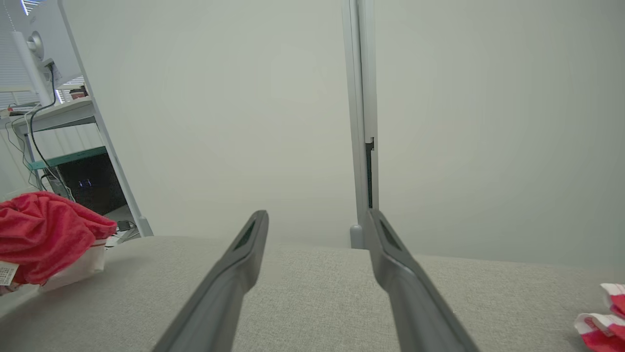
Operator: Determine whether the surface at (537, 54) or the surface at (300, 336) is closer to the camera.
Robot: It looks like the surface at (300, 336) is nearer.
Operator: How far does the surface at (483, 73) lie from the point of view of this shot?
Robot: The surface at (483, 73) sits about 49.7 cm away.
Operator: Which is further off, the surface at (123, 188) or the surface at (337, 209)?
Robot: The surface at (123, 188).
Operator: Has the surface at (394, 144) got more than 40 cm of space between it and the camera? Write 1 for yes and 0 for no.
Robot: 1
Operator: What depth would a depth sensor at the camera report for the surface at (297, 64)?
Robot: Approximately 62.6 cm.
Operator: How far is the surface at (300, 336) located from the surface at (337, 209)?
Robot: Somewhere around 50.1 cm.
